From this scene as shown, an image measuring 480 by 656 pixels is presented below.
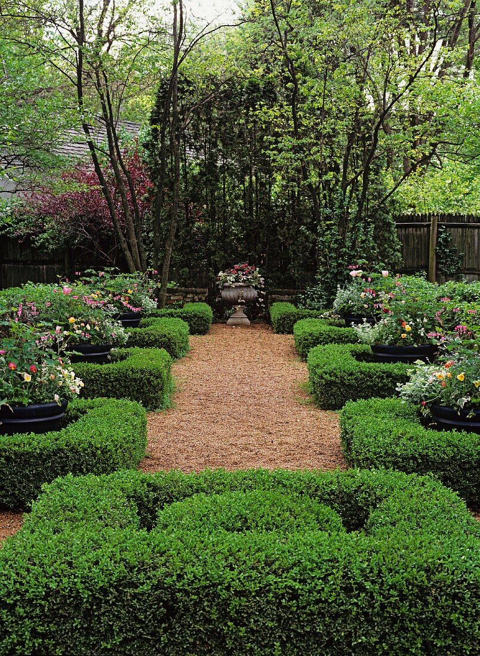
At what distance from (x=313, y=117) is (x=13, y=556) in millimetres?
10257

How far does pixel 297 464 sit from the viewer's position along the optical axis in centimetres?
420

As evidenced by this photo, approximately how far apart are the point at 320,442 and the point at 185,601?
2.66m

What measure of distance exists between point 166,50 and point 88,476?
11.0 meters

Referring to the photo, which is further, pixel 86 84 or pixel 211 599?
pixel 86 84

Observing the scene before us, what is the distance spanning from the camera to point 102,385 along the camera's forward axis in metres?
5.34

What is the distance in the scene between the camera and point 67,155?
36.3ft

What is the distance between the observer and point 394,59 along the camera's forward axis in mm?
9398

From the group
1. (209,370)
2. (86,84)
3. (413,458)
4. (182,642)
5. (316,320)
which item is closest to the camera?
(182,642)

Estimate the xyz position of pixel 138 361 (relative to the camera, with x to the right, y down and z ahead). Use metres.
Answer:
(-0.93, 0.31, 5.65)

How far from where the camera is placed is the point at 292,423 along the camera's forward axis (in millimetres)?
5195

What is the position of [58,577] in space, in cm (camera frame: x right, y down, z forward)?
(-64, 88, 216)

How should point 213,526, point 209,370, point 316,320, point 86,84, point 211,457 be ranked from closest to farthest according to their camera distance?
point 213,526 < point 211,457 < point 209,370 < point 316,320 < point 86,84

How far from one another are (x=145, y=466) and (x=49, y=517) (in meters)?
1.48

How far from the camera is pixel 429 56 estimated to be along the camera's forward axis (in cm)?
876

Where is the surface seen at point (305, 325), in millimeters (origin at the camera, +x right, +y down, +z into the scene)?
(919, -37, 8578)

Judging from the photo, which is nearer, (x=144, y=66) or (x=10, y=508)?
(x=10, y=508)

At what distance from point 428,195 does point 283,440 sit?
13.2 m

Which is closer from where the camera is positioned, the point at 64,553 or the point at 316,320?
the point at 64,553

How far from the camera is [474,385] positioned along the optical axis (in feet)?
12.7

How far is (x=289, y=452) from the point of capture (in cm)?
443

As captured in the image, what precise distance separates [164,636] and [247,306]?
34.8 feet

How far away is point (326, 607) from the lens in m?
2.11
